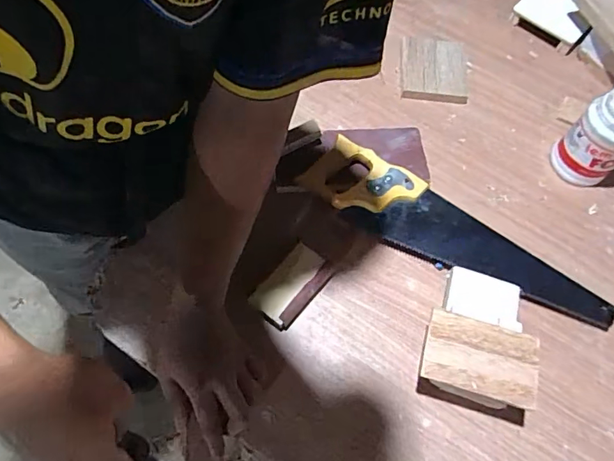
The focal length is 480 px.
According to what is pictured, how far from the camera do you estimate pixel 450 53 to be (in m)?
0.753

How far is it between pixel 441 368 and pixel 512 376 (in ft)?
0.251

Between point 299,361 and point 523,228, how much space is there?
342mm

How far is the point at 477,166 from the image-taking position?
68.1 centimetres

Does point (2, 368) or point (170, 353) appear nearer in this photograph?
point (2, 368)

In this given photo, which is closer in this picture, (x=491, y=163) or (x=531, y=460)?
(x=531, y=460)

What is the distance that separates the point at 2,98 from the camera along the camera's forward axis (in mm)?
336

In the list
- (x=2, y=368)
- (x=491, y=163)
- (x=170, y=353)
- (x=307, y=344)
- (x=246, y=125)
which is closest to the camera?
(x=2, y=368)

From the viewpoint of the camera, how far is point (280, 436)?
1.676 ft

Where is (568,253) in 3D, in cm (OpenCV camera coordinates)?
(33.5, 2.9, 63.0)

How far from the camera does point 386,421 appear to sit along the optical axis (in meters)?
0.533

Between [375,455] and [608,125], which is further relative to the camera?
[608,125]

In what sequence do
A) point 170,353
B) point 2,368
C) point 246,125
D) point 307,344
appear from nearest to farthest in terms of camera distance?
point 2,368
point 246,125
point 170,353
point 307,344

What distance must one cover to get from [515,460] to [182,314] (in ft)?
1.268

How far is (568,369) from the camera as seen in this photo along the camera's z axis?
0.574 meters

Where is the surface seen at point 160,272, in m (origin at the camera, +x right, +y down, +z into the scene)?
(-0.178, 0.050, 0.580)

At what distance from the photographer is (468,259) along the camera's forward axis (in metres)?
0.597

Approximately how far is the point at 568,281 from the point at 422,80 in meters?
0.342

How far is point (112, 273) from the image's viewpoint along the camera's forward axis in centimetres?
57.8

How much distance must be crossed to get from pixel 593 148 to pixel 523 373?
0.992 ft

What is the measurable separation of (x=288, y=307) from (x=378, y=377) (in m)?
0.129

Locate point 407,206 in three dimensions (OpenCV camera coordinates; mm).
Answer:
(128, -30, 620)

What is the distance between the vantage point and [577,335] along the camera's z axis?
0.595m
